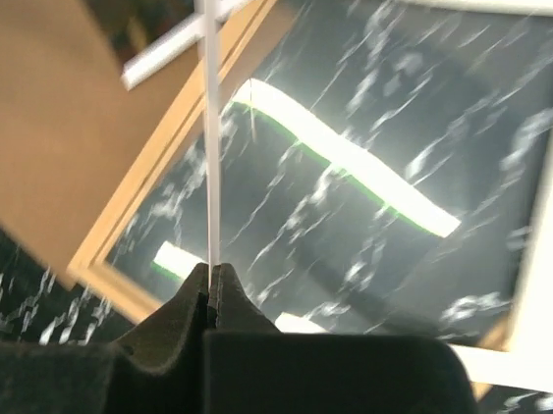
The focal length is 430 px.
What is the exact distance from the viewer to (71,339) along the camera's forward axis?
0.38 metres

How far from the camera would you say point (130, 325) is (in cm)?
37.3

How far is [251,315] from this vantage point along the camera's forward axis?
9.3 cm

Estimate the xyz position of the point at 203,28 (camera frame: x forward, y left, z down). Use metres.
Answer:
(0.344, 0.060, -0.144)

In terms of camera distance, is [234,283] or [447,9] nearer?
[234,283]

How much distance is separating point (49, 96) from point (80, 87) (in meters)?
0.03

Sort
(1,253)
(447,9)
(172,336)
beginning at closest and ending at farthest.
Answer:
(172,336) < (447,9) < (1,253)

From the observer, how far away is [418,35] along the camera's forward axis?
1.128ft

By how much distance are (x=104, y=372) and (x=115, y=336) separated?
38.2cm

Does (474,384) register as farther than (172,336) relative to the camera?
Yes

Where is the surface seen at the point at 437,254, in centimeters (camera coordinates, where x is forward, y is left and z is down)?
(35.8, -13.0, 3.9)

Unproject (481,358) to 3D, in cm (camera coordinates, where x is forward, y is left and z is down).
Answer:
(36.2, -16.8, 12.5)

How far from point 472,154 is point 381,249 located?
10.2cm

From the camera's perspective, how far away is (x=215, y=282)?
0.12 m

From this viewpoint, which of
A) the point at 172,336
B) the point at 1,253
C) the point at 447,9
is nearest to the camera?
the point at 172,336

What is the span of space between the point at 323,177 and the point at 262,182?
0.164 ft

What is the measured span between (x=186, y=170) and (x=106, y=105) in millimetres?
88

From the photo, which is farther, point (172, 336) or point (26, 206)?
point (26, 206)

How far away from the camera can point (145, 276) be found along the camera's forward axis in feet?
1.20

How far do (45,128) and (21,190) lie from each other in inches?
2.43

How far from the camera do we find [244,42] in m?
0.35

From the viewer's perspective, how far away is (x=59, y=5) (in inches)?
13.65

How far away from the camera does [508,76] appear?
34.5 centimetres
